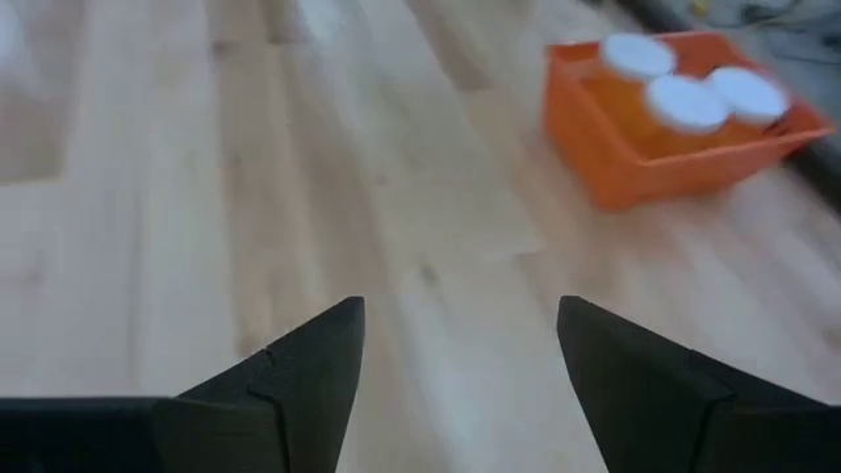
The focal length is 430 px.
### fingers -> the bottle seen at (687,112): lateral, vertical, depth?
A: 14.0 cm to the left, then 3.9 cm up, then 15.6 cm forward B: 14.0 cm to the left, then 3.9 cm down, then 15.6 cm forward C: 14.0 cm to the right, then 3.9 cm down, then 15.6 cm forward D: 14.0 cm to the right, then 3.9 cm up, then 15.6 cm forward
D

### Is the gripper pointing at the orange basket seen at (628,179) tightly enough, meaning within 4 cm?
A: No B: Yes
A

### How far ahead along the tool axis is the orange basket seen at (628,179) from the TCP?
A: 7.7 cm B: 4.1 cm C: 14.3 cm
C

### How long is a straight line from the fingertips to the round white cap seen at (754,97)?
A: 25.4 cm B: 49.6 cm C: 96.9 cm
A

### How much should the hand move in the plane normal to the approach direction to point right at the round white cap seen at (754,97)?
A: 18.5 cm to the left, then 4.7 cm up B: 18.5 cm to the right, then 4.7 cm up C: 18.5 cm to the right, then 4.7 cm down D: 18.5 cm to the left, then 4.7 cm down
B

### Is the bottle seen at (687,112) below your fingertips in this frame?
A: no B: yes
A

